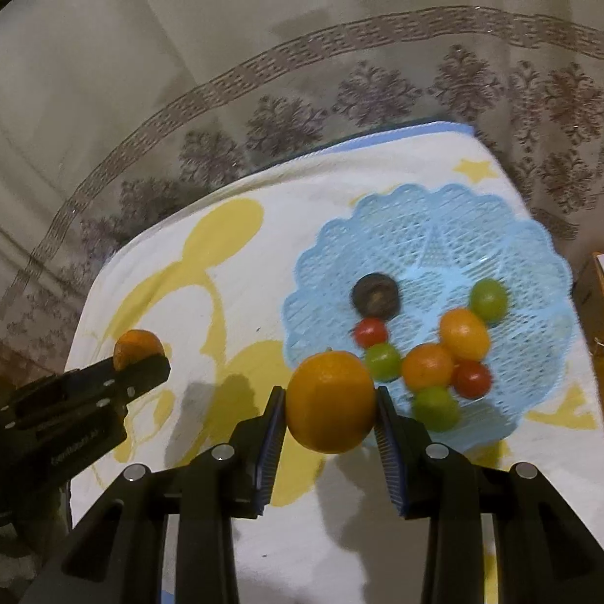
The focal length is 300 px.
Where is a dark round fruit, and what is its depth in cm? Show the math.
Location: (375, 294)
Endpoints: (351, 296), (399, 296)
Apparent size = 399 - 351 = 48 px
Real size: about 3.9 cm
Distance = focal length * real size / apparent size = 300 * 3.9 / 48 = 24.4 cm
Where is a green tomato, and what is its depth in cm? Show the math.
Location: (383, 361)
Endpoints: (374, 344), (392, 380)
Apparent size = sqrt((392 - 374)^2 + (380 - 344)^2) = 40 px
Real size: about 3.0 cm
Distance = focal length * real size / apparent size = 300 * 3.0 / 40 = 22.5 cm
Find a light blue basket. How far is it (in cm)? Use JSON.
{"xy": [451, 237], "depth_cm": 24.7}
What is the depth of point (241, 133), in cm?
42.1
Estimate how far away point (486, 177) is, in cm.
27.7
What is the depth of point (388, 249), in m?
0.27
